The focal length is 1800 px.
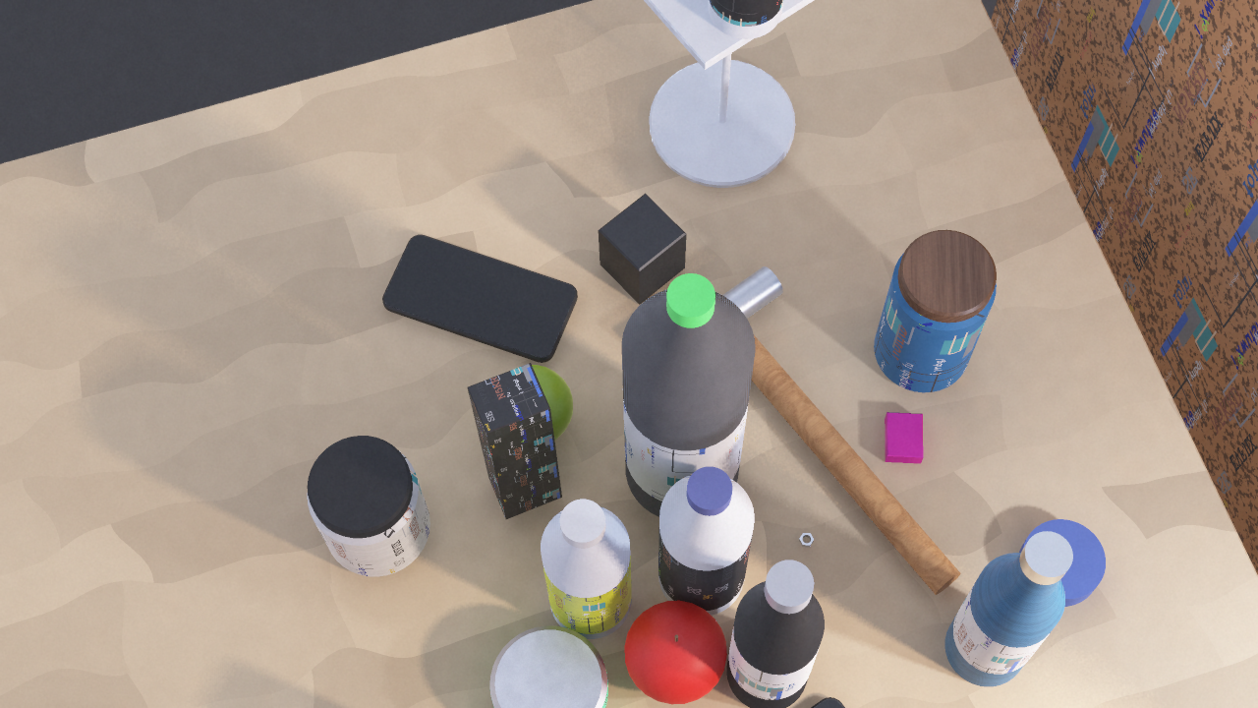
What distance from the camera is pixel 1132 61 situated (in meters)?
1.550

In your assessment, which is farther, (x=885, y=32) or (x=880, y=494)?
(x=885, y=32)

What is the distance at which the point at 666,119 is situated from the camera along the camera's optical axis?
151.1 cm

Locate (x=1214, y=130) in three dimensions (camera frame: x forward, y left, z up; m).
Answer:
(1.442, -0.469, 0.179)

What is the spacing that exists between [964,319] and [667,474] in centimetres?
24.2

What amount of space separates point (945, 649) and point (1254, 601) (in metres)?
0.237

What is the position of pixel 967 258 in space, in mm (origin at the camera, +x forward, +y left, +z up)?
(1305, -246, 69)

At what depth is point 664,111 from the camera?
4.968ft

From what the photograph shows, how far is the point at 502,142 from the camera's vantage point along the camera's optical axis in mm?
1513

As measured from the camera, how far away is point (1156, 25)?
4.878 ft

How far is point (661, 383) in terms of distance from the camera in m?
1.157

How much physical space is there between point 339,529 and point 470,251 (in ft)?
0.961

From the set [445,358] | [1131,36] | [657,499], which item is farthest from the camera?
[1131,36]

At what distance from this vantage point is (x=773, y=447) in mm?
1401

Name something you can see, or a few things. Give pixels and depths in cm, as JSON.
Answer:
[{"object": "bottle", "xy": [1009, 611], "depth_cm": 118.2}, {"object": "phone", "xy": [481, 298], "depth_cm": 144.6}]

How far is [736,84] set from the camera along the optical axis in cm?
152.4

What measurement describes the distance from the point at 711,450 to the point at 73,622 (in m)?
0.504

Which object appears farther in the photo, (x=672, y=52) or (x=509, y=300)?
(x=672, y=52)
